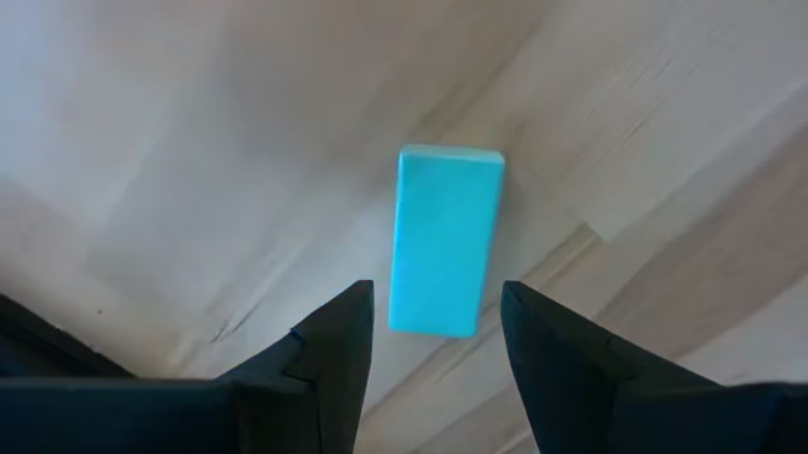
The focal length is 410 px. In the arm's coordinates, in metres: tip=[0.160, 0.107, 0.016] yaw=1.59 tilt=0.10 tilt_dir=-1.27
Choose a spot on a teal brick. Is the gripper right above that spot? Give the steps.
Teal brick: at (441, 240)
Spot straight below the gripper: (445, 269)
Gap right in the image: about -0.002 m
Gap up in the image: about 0.010 m
Image right, in the arm's axes = (cos(yaw), sin(yaw)) = (cos(1.59), sin(1.59)) = (-0.019, 1.000)
Image up, in the arm's axes = (-sin(yaw), cos(yaw)) = (-1.000, -0.019)
Move = gap right * image right + gap up * image up = -0.002 * (-0.019, 1.000) + 0.010 * (-1.000, -0.019) = (-0.010, -0.002) m
New position = tip + move = (0.160, 0.107) + (-0.010, -0.002) = (0.150, 0.105) m
Length of the move = sqrt((-0.010)^2 + (-0.002)^2) = 0.010 m
Lined up (within 0.02 m)? 0.010 < 0.02, so yes
